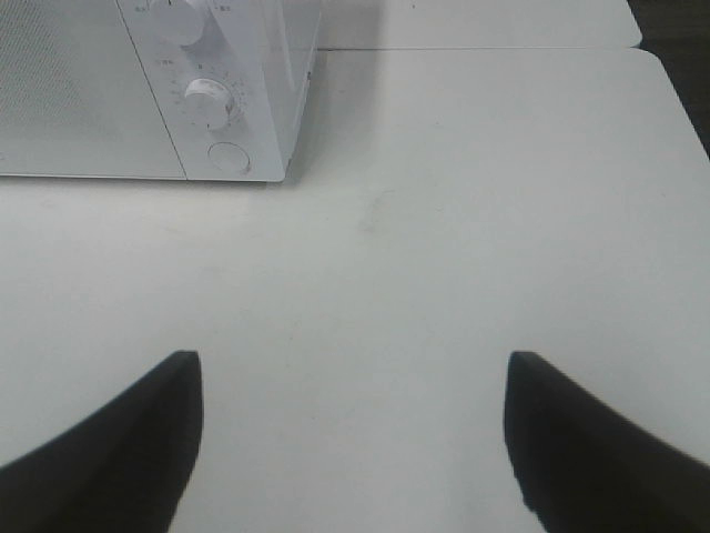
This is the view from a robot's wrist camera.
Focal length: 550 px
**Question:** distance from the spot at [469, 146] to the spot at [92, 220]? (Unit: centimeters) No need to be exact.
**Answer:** Approx. 37 centimeters

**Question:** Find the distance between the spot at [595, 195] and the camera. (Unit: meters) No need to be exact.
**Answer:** Approx. 0.50 meters

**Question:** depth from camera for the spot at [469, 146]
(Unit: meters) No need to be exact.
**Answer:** Approx. 0.55 meters

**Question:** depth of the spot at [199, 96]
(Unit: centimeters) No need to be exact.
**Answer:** Approx. 42 centimeters

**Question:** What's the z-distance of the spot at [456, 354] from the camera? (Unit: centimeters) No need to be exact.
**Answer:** Approx. 41 centimeters

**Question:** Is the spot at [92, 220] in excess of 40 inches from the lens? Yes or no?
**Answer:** No

